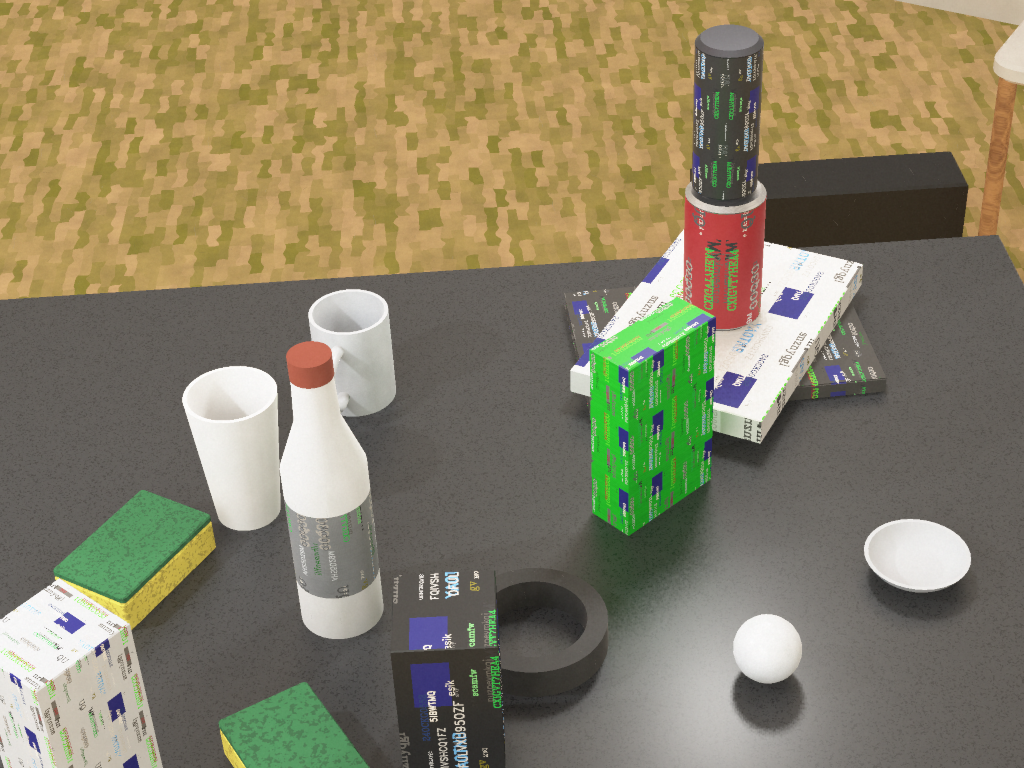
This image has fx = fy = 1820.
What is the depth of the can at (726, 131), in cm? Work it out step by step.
Physical size: about 14.0 cm
Edge pixels: (725, 201), (729, 25)
Apparent size = sqrt((729 - 725)^2 + (201 - 25)^2) = 176 px
Distance = focal length * physical size / apparent size = 1820 * 14.0 / 176 = 144.8 cm
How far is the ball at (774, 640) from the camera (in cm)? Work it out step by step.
Physical size: about 4.6 cm
Edge pixels: (743, 672), (791, 624)
Apparent size = sqrt((791 - 743)^2 + (672 - 624)^2) = 68 px
Distance = focal length * physical size / apparent size = 1820 * 4.6 / 68 = 123.1 cm
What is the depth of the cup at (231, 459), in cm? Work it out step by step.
Physical size: about 12.6 cm
Edge pixels: (229, 367), (234, 529)
Apparent size = sqrt((234 - 229)^2 + (529 - 367)^2) = 162 px
Distance = focal length * physical size / apparent size = 1820 * 12.6 / 162 = 141.6 cm
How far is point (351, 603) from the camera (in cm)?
128.9
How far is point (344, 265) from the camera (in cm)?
318.3
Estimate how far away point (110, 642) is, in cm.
101.8
